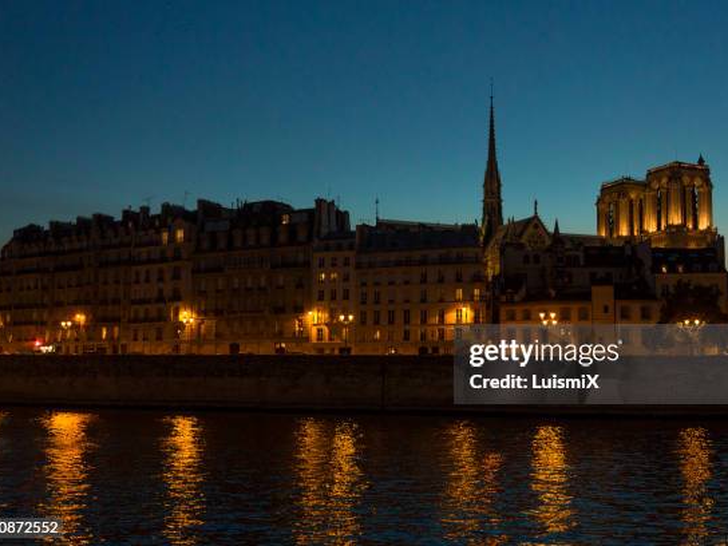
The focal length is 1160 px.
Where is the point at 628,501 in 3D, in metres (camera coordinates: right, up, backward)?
(7.77, -6.71, -33.93)

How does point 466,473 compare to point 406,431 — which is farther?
point 406,431

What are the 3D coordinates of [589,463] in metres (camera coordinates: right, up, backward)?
(8.13, -6.88, -41.61)

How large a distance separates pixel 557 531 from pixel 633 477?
9.71 metres

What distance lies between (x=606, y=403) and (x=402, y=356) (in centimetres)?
1137

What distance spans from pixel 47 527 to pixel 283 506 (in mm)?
6661

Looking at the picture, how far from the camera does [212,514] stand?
31811mm

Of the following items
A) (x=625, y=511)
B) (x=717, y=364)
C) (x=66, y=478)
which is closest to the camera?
(x=625, y=511)

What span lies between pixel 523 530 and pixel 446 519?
2362mm

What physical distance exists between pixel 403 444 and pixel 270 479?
10.5 m

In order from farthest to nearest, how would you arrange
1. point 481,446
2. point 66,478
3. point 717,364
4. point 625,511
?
point 717,364, point 481,446, point 66,478, point 625,511

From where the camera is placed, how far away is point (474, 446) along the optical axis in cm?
4694

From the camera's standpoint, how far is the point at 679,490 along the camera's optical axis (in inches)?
1411

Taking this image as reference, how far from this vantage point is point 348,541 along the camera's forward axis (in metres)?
28.3

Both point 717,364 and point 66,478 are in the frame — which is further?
point 717,364

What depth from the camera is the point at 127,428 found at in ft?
182

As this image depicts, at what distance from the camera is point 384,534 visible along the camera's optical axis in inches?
1147

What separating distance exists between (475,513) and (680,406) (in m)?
30.8

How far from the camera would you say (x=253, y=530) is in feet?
97.4

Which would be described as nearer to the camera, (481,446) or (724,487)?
(724,487)

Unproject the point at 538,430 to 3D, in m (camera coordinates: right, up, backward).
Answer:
(8.08, -7.28, -53.46)

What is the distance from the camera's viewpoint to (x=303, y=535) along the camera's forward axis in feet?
95.0

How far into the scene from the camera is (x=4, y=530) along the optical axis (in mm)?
29159
